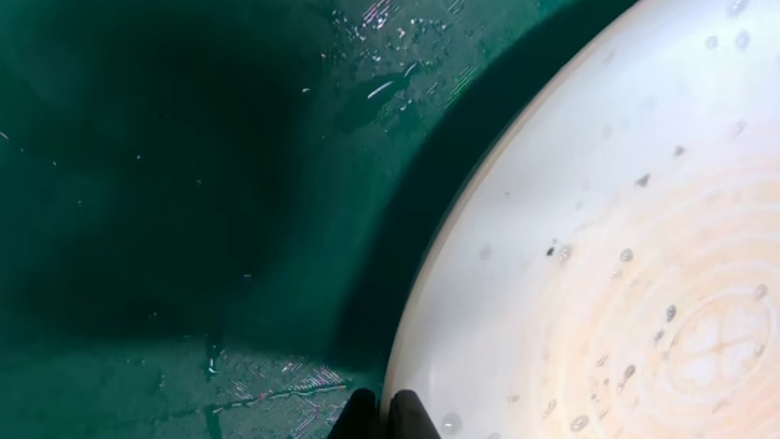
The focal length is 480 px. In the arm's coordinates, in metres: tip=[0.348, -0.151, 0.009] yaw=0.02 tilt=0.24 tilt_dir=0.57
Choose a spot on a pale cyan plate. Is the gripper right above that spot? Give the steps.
Pale cyan plate: at (677, 272)
Where the gripper would land: (367, 375)
Gap right in the picture: about 0.071 m
Gap up in the picture: about 0.021 m
Picture right, in the arm's axes = (cos(yaw), sin(yaw)) = (cos(0.02), sin(0.02)) = (1.000, 0.020)
Picture up, in the arm's axes = (-sin(yaw), cos(yaw)) = (-0.020, 1.000)
Move = gap right * picture right + gap up * picture up = 0.071 * (1.000, 0.020) + 0.021 * (-0.020, 1.000) = (0.071, 0.022) m
New position = tip + move = (0.348, -0.151) + (0.071, 0.022) = (0.419, -0.129) m
Length of the move = sqrt(0.071^2 + 0.022^2) = 0.074 m
Lined up (within 0.02 m)? 0.074 >= 0.02, so no
